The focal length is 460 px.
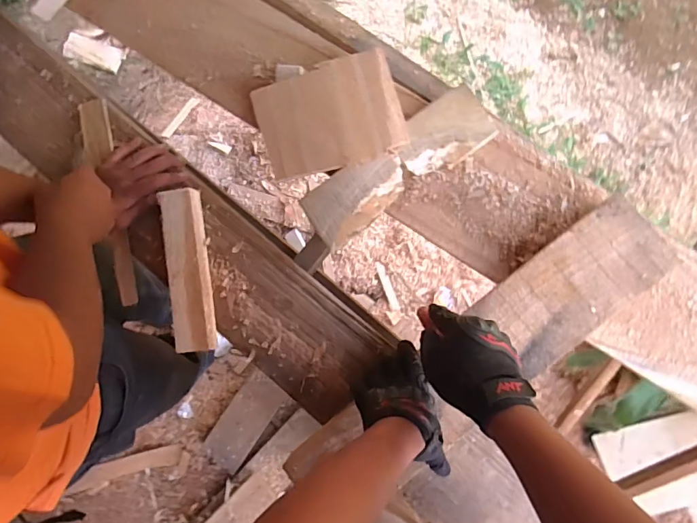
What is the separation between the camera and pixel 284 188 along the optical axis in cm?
134.0

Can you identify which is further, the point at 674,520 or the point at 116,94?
the point at 116,94

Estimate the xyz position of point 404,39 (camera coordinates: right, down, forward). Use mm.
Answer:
(227, -902, 1877)

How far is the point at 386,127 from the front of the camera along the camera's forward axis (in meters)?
0.644

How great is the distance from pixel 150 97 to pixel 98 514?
50.55 inches

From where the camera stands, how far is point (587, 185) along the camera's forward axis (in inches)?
26.87

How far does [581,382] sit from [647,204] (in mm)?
908

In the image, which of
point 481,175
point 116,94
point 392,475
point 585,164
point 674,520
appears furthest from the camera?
point 585,164

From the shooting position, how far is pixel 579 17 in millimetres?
1977

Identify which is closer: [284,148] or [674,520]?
[284,148]

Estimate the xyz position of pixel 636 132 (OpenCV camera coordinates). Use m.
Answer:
(1.218, -0.548, 1.960)

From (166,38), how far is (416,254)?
35.86 inches

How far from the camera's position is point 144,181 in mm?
697

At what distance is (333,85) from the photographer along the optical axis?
0.649m

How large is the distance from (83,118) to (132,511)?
3.691 ft

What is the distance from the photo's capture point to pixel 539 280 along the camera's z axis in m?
0.602

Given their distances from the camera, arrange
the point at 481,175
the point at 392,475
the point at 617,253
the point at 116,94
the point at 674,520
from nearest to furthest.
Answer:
the point at 392,475 < the point at 617,253 < the point at 481,175 < the point at 674,520 < the point at 116,94

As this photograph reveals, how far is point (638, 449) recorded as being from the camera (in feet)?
4.207

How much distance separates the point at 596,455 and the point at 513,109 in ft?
4.325

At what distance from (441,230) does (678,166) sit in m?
1.798

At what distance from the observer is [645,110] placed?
6.495 ft

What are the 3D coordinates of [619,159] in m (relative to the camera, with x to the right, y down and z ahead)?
(1.127, -0.423, 1.927)

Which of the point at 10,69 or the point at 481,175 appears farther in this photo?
the point at 10,69
